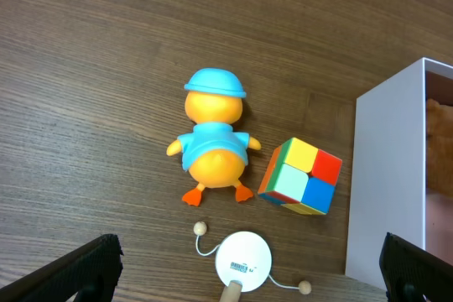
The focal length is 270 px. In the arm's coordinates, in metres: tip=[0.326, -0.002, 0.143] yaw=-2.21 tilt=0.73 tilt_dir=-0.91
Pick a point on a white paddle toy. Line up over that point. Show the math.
White paddle toy: pixel (244, 262)
Going straight down, the gripper lands at: (209, 229)
Gap right in the image ≈ 0.031 m
Gap up in the image ≈ -0.027 m
Image right, in the arm's axes = (cos(yaw), sin(yaw)) = (cos(-2.21), sin(-2.21)) = (-0.597, -0.803)
Image up, in the arm's axes = (-sin(yaw), cos(yaw)) = (0.803, -0.597)
Move = gap right × image right + gap up × image up = 0.031 × (-0.597, -0.803) + (-0.027) × (0.803, -0.597) = (-0.040, -0.009) m
New position = tip + move = (0.326, -0.002) + (-0.040, -0.009) = (0.286, -0.011) m
Distance to move = √((-0.040)² + (-0.009)²) = 0.041 m
Lined up to begin with (within 0.02 m)? 0.041 ≥ 0.02, so no
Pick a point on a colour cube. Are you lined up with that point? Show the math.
Colour cube: pixel (300, 175)
Going straight down, the gripper lands at: (209, 229)
Gap right in the image ≈ 0.068 m
Gap up in the image ≈ 0.044 m
Image right, in the arm's axes = (cos(yaw), sin(yaw)) = (cos(-2.21), sin(-2.21)) = (-0.597, -0.803)
Image up, in the arm's axes = (-sin(yaw), cos(yaw)) = (0.803, -0.597)
Move = gap right × image right + gap up × image up = 0.068 × (-0.597, -0.803) + 0.044 × (0.803, -0.597) = (-0.005, -0.081) m
New position = tip + move = (0.326, -0.002) + (-0.005, -0.081) = (0.321, -0.083) m
Distance to move = √((-0.005)² + (-0.081)²) = 0.081 m
Lined up (within 0.02 m)? 0.081 ≥ 0.02, so no
